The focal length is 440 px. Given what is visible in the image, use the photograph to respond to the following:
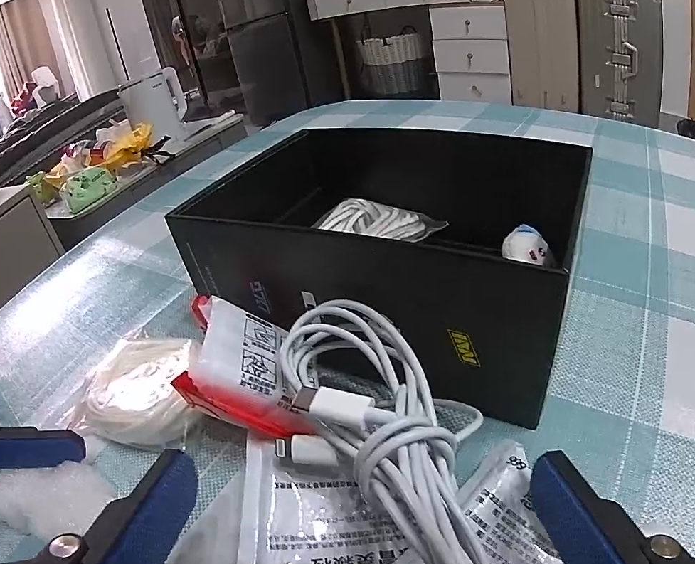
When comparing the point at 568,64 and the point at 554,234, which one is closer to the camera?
the point at 554,234

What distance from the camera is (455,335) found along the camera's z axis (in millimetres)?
146

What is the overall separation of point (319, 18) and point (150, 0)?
150.6 centimetres

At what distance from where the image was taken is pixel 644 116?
137.4cm

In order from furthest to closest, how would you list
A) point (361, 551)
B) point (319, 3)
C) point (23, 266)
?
point (319, 3)
point (23, 266)
point (361, 551)

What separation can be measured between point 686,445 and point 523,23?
6.064ft

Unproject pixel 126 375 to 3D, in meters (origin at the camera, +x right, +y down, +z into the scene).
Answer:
(-0.109, 0.043, 0.192)

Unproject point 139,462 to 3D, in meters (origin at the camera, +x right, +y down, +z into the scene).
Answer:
(-0.096, 0.079, 0.170)

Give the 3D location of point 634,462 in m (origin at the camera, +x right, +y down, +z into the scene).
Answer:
(0.109, 0.065, 0.128)

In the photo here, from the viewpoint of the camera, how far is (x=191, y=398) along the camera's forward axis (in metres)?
0.14

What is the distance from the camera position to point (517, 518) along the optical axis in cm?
11.3

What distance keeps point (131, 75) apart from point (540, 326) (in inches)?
148.72

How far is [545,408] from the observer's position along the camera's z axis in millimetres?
158

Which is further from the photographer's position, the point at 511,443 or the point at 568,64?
the point at 568,64

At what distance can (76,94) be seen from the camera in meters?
3.05

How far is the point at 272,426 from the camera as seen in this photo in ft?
0.49

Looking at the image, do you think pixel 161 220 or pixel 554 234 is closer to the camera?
pixel 554 234

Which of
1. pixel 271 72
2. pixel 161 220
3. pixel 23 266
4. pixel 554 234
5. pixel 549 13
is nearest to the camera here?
pixel 554 234

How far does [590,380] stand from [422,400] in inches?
3.57

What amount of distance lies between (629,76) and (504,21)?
1.821ft

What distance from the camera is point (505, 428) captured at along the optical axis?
0.509 ft

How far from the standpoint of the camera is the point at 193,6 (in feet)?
7.67

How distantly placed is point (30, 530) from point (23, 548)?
2.6 centimetres
